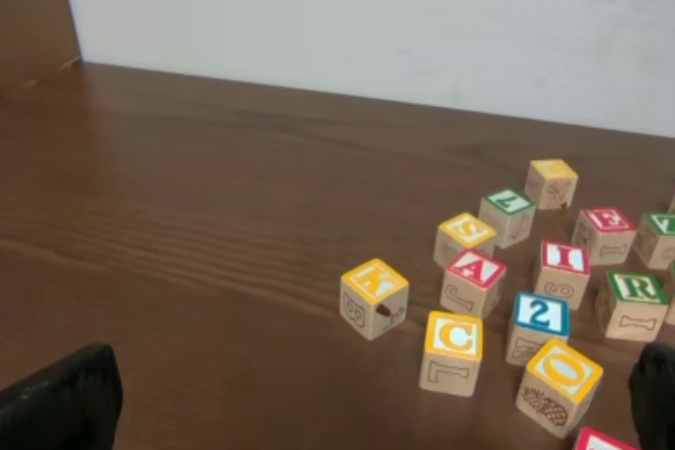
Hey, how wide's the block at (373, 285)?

4.3 cm

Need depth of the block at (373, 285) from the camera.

30.9 cm

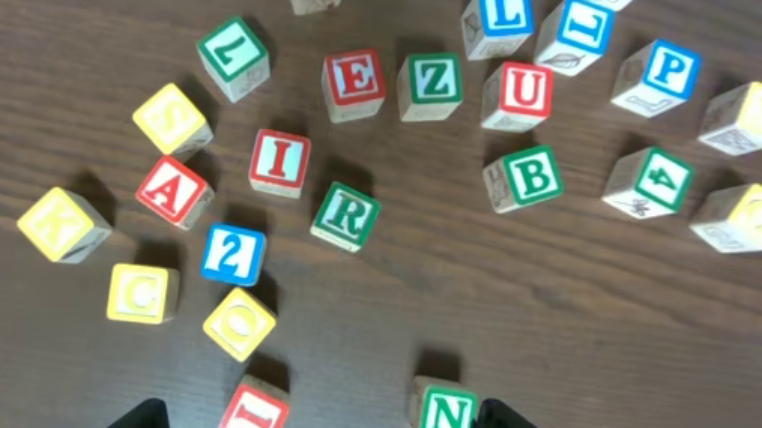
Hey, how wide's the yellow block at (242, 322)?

2.8 cm

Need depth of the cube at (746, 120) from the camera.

28.7 cm

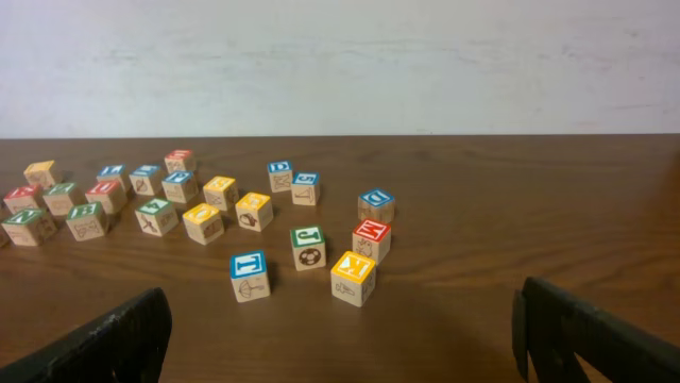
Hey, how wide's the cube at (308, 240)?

2.9 cm

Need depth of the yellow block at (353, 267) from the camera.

29.9 cm

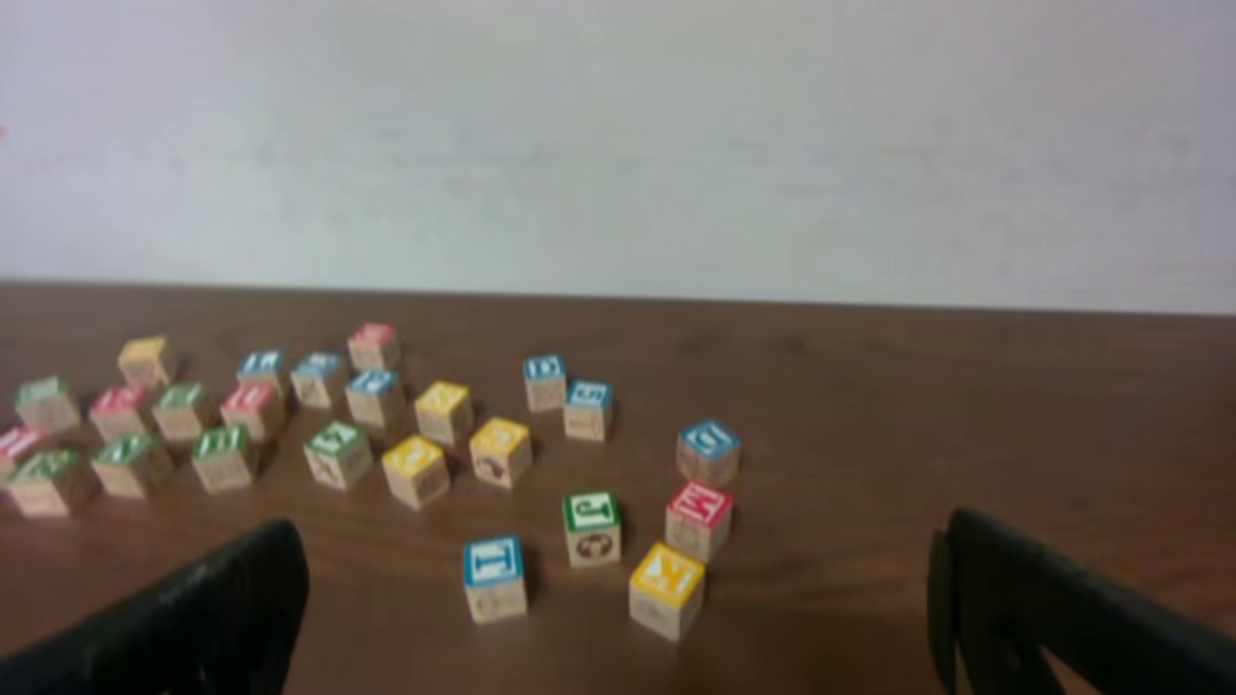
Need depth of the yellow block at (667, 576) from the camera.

32.4 cm

